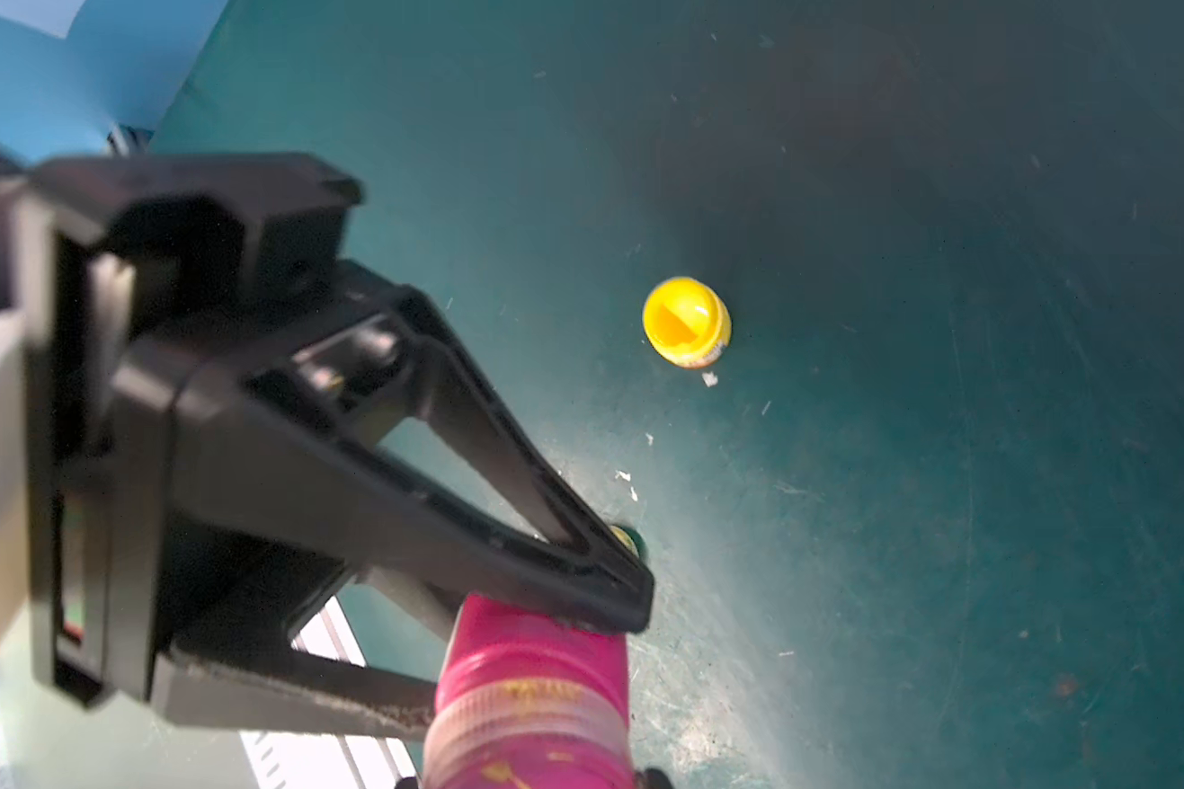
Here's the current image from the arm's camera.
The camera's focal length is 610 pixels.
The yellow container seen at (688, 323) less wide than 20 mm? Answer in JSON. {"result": false}
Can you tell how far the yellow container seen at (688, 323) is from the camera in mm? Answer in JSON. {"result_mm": 262}
